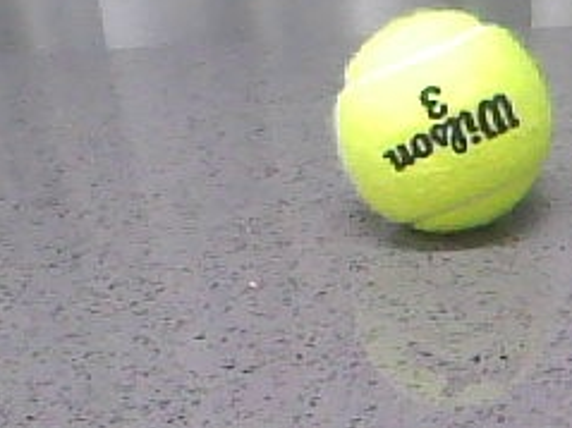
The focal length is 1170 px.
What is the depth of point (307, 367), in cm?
30.4
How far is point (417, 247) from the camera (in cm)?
37.1
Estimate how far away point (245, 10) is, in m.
0.644
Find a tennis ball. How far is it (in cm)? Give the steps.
Pixel: (441, 118)
Opposite edges: (443, 10), (443, 230)
Size in the image = 230 - 10 = 220 px
True size ≈ 6.6 cm
Distance = focal length · true size / size in the image = 1170 · 6.6 / 220 = 35.1 cm
